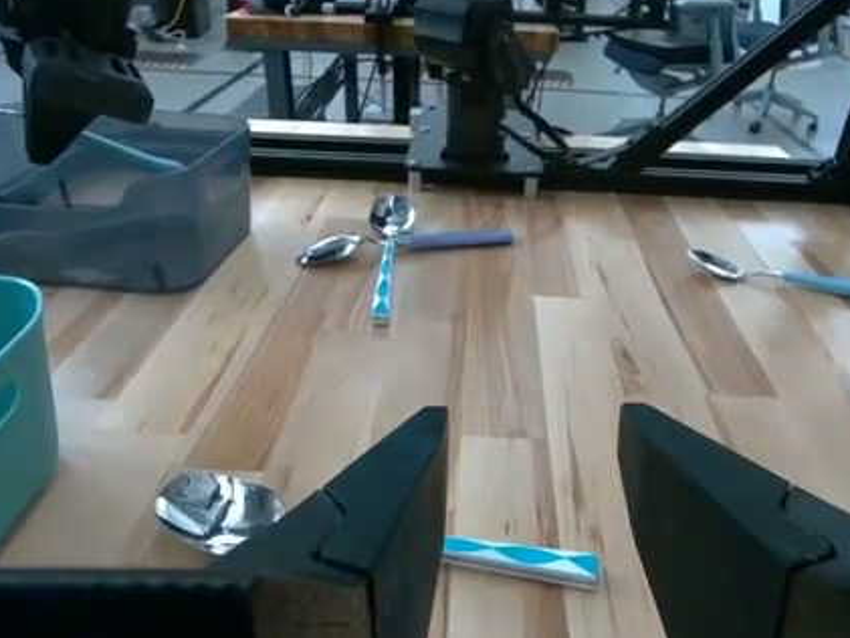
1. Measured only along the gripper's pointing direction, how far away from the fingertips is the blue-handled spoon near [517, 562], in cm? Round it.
About 11 centimeters.
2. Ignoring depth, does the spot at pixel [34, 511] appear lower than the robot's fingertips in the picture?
Yes.
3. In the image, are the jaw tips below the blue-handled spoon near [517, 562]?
No.
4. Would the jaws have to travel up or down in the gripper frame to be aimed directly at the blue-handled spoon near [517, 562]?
Down.
